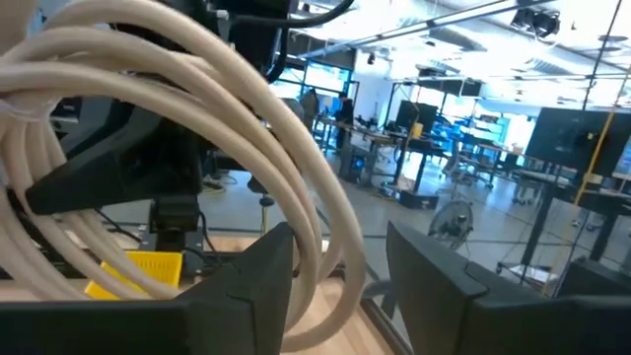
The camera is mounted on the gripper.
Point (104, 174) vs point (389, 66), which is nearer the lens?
It looks like point (104, 174) is nearer.
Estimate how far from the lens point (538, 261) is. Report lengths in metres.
About 3.13 m.
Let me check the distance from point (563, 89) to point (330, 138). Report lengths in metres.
They're about 3.45 m apart.
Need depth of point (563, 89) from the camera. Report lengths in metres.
Roughly 4.58 m from the viewpoint.
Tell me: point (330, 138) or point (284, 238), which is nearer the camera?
Pretty sure it's point (284, 238).
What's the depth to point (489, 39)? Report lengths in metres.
Depth: 4.64 m.
